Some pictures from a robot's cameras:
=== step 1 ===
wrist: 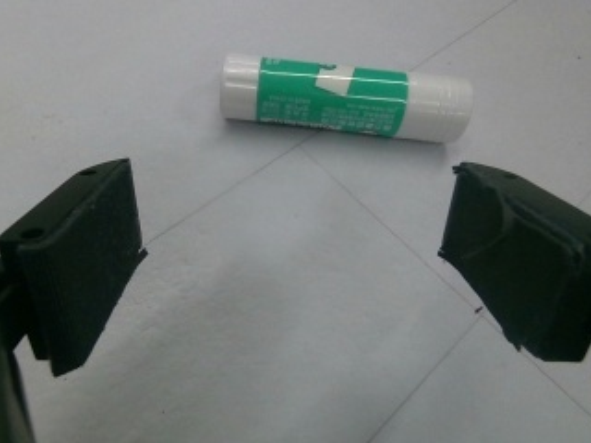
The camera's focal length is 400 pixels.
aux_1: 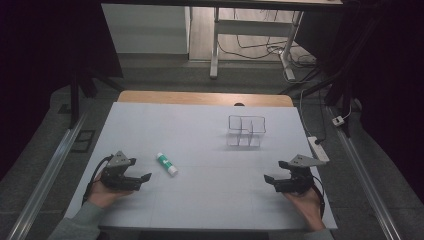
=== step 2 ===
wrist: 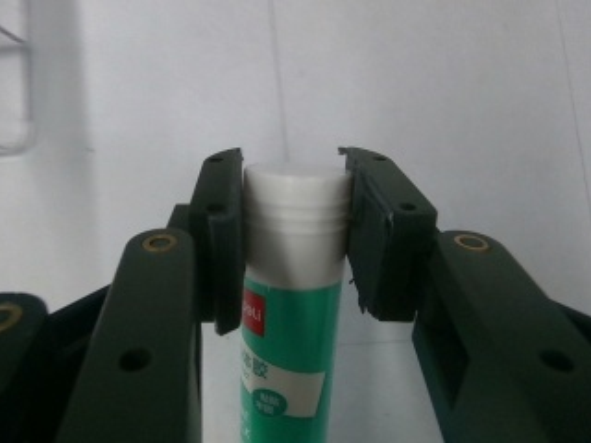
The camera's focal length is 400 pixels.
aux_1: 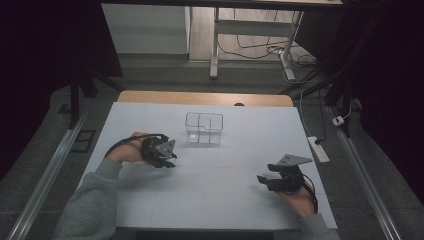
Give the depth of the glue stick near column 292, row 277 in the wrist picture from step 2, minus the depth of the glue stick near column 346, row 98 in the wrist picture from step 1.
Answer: -5.2 centimeters.
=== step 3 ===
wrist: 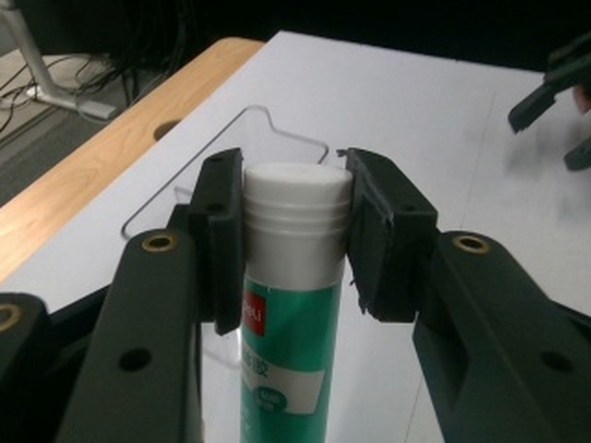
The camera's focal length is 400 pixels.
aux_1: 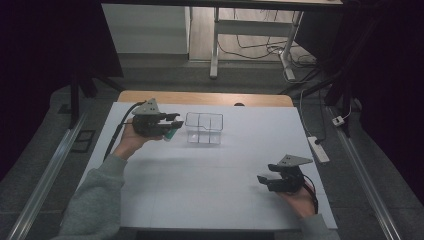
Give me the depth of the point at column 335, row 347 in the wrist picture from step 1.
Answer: 12.8 centimeters.
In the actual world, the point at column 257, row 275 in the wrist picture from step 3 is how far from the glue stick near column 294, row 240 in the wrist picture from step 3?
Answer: 1.4 centimeters.
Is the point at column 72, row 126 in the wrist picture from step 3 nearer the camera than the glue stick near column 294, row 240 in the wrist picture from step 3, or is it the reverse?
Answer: The glue stick near column 294, row 240 in the wrist picture from step 3.
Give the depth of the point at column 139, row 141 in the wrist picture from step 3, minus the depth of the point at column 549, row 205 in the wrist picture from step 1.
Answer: 36.4 centimeters.
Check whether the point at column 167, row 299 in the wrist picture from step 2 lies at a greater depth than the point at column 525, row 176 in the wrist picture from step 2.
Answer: Nope.
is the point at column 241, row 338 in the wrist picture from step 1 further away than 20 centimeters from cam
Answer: Nope.
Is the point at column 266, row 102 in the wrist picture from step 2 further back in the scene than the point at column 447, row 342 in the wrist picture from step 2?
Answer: Yep.
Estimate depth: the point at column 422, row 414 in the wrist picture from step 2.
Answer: 13.3 centimeters.
